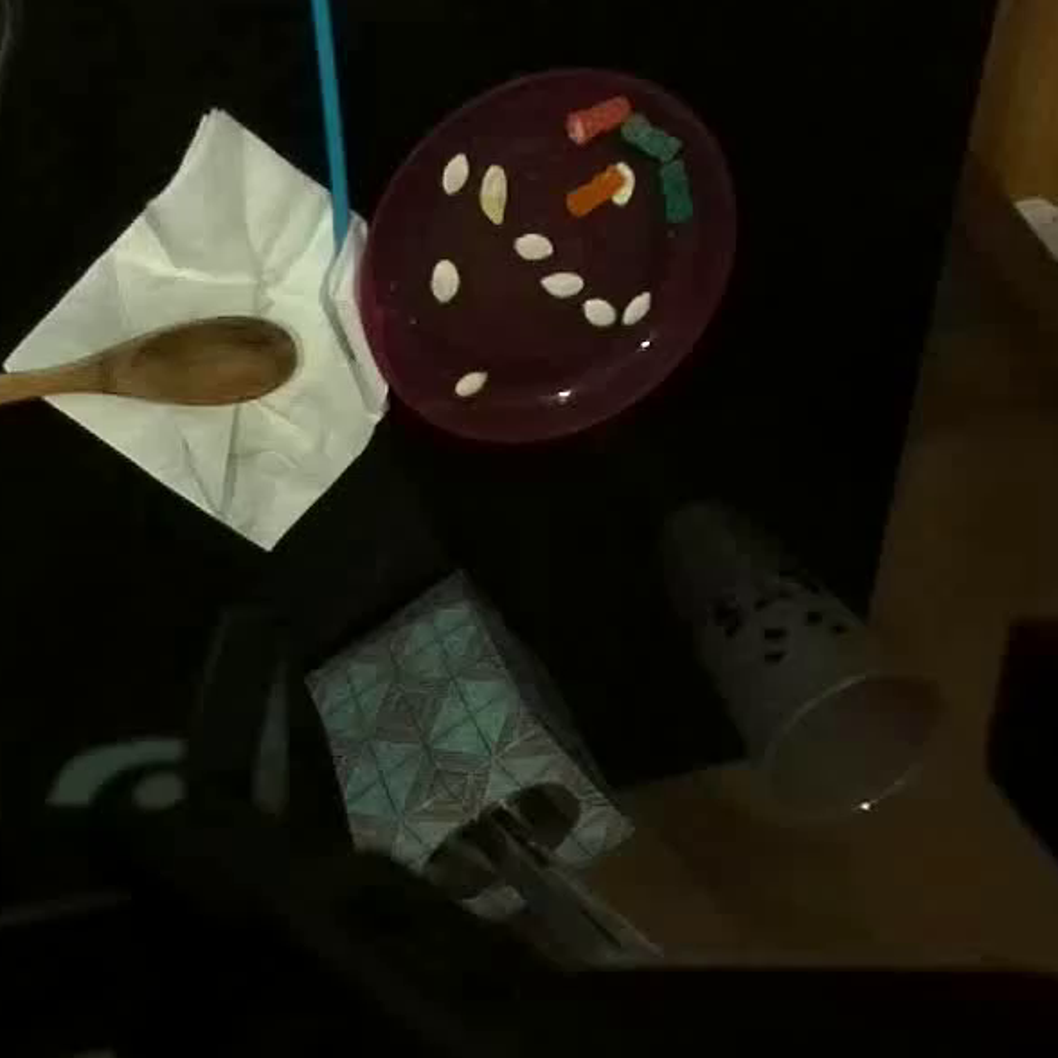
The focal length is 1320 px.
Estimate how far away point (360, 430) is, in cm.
66.2
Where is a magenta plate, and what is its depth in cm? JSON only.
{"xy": [571, 369], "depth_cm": 67.2}
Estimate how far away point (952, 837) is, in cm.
84.7
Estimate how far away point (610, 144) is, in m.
0.605
